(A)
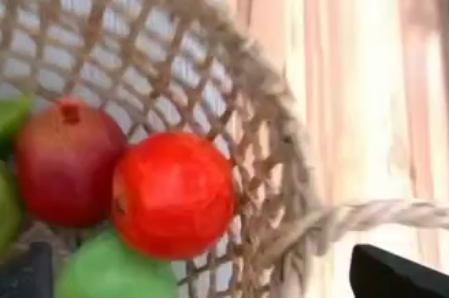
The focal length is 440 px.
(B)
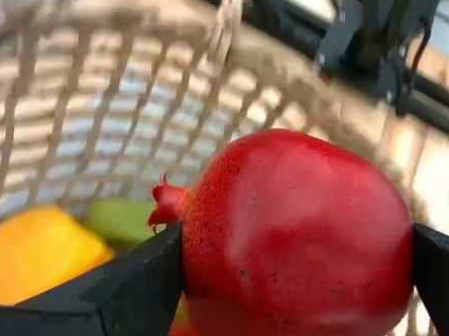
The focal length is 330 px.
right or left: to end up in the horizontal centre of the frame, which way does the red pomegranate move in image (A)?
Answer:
Right
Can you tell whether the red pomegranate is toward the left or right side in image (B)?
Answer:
Right
